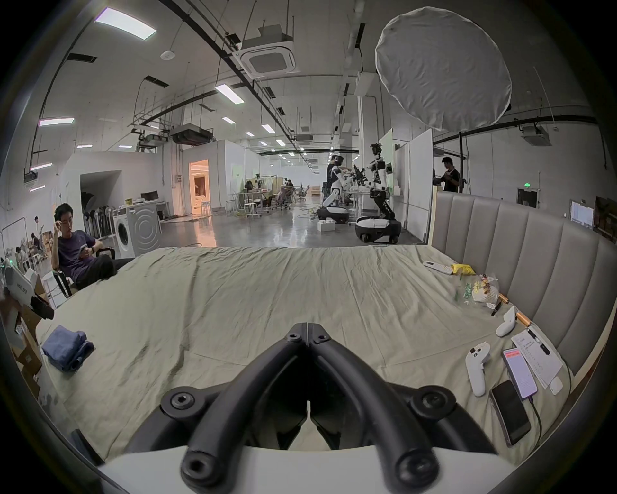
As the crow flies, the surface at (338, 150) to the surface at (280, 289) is 7.36 meters.
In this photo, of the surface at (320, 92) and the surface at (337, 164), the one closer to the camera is the surface at (337, 164).
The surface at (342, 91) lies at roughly 4.83 meters from the camera.
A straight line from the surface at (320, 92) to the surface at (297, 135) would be 2.18 meters long.
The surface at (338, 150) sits 6.64 meters from the camera.
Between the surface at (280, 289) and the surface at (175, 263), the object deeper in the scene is the surface at (175, 263).
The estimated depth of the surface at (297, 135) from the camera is 6.87 meters.
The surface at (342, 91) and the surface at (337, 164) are 3.77 meters apart.
